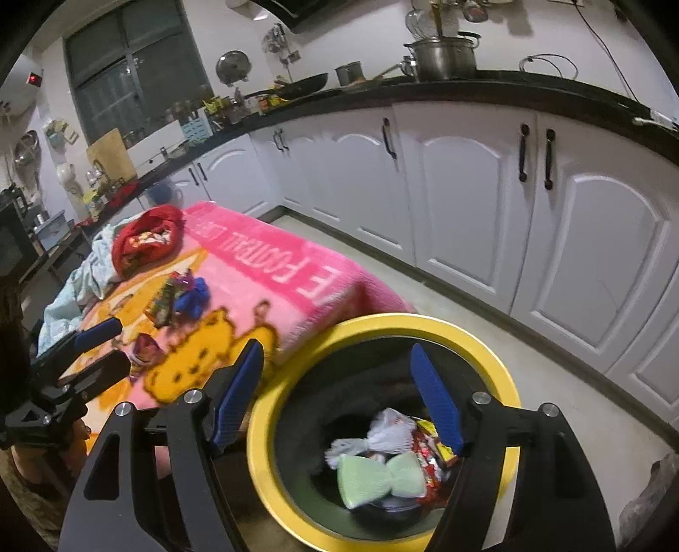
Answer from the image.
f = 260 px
50 cm — is the green packet at column 382, row 478 closer than that to the camera? Answer: yep
Which sits in front relative to the camera, point column 310, row 443 or point column 382, row 184? Answer: point column 310, row 443
Looking at this photo, what's the depth of the pink blanket-covered table at column 272, row 271 (centimeters)? Leave out the unit. Answer: 35.4
